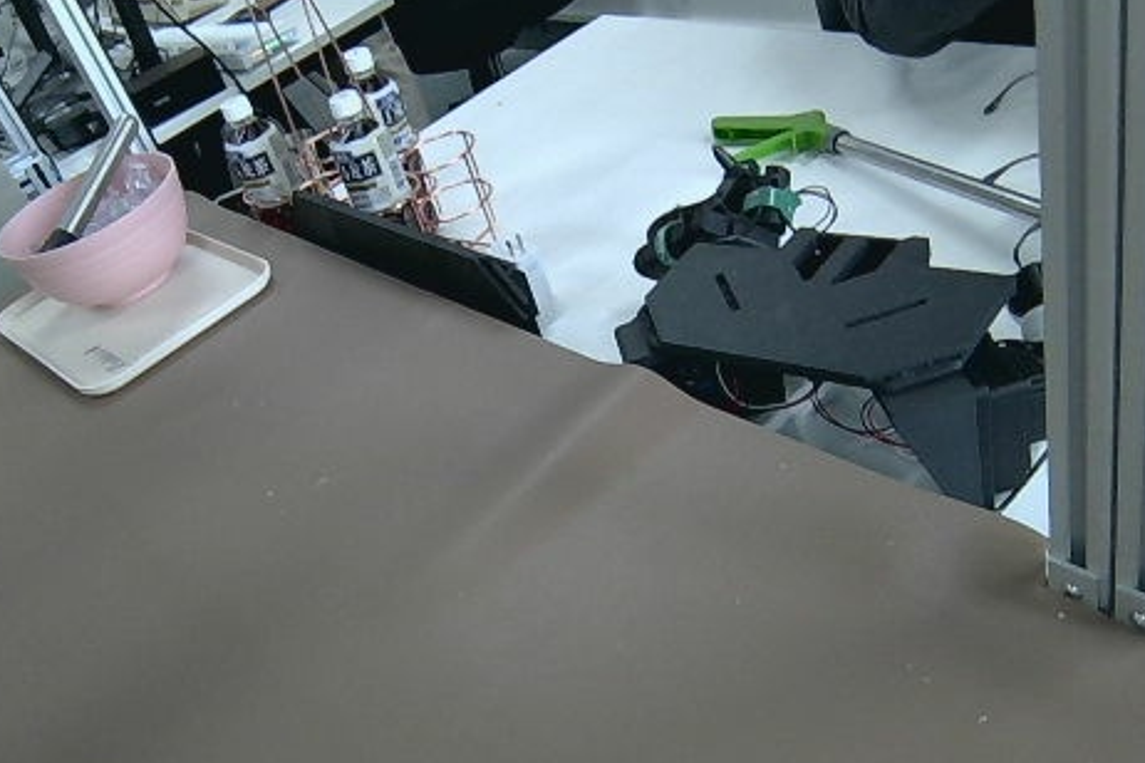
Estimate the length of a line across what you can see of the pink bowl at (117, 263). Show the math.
True span ~ 17.0 cm
Edge pixels: (18, 270), (184, 211)
Span in pixels = sqrt((184 - 18)**2 + (270 - 211)**2) = 176 px
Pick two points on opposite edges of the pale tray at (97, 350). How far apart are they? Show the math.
True span ~ 25.4 cm
Edge pixels: (32, 357), (269, 267)
Span in pixels = sqrt((269 - 32)**2 + (357 - 267)**2) = 254 px
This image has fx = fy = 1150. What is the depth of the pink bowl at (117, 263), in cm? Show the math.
Depth = focal length * true span / span in pixels = 1150 * 17.0 / 176 = 111.1 cm
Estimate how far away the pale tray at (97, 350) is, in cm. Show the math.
Depth = focal length * true span / span in pixels = 1150 * 25.4 / 254 = 115.0 cm
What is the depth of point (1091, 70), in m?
0.386
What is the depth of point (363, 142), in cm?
111.2
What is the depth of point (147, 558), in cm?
84.0
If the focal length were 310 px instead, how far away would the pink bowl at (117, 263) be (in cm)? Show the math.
Depth = focal length * true span / span in pixels = 310 * 17.0 / 176 = 29.9 cm
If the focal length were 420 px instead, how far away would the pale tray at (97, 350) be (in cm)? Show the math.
Depth = focal length * true span / span in pixels = 420 * 25.4 / 254 = 42.0 cm
